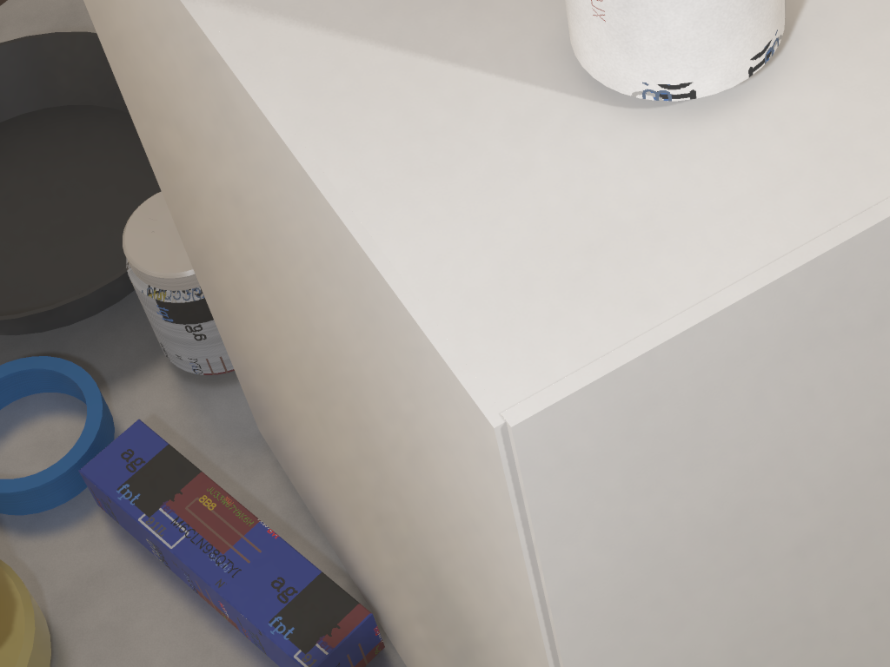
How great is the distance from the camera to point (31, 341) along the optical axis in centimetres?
113.9

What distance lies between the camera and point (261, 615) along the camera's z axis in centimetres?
95.7

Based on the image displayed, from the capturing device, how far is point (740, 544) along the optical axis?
566mm

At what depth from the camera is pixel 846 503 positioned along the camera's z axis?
1.914 feet

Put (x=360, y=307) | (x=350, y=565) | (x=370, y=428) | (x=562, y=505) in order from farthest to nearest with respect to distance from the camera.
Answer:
(x=350, y=565) > (x=370, y=428) > (x=360, y=307) > (x=562, y=505)

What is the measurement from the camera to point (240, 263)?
2.513 ft

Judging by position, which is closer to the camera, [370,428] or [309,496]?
[370,428]

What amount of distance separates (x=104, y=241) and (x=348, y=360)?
581 millimetres

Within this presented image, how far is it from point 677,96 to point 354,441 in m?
0.252

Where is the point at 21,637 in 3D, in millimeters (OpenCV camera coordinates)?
(-219, 157, 973)

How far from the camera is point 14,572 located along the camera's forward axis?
100.2 cm

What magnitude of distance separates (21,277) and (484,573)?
0.651 metres

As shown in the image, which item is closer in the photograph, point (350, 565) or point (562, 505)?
point (562, 505)

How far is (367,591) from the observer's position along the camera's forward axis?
963 millimetres

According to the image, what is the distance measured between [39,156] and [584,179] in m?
0.786

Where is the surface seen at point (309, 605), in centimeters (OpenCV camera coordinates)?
(-6.9, 13.9, 95.6)

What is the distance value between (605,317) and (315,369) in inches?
9.98

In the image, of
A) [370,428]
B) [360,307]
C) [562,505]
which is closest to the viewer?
[562,505]

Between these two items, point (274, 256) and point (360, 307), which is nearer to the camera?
point (360, 307)

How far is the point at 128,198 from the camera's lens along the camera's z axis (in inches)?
47.00

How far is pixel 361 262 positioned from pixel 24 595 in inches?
21.19

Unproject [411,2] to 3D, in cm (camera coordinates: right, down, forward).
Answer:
(-1.0, -9.9, 55.9)

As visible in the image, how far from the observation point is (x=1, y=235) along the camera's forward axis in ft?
3.907
